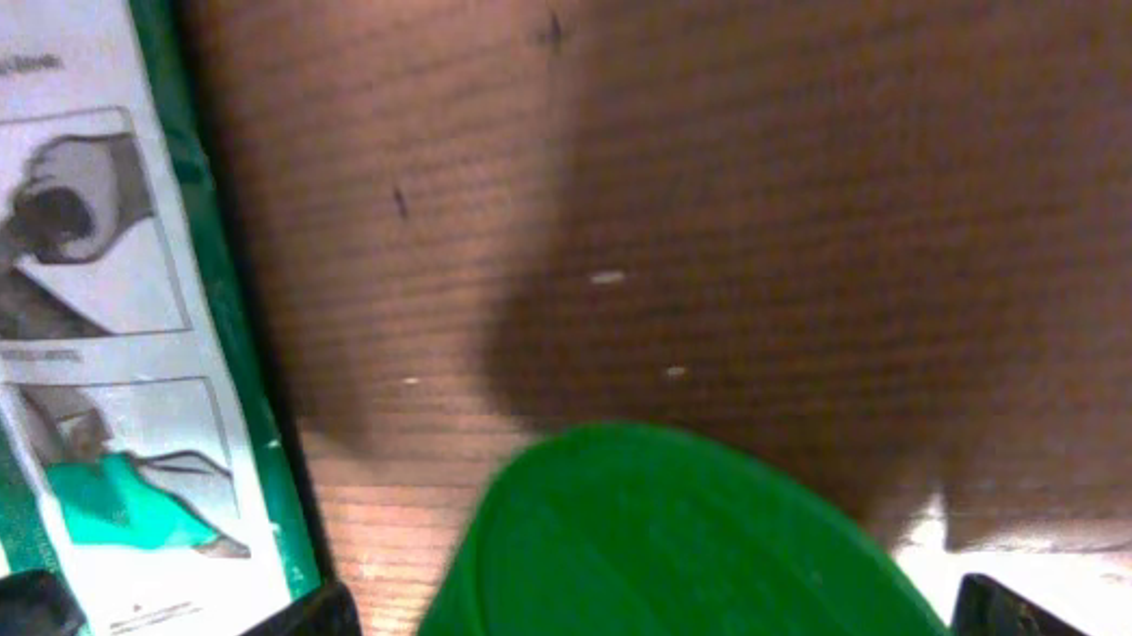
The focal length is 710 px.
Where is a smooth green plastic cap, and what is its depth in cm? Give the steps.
Location: (676, 630)
Edge pixels: (433, 601), (923, 601)
Size in the image = 923 - 433 = 490 px
True size ~ 5.8 cm
Distance from the camera = focal length * true size / size in the image = 710 * 5.8 / 490 = 8.4 cm
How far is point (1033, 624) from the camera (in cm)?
7.8
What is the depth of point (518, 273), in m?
0.114
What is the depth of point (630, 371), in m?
0.113
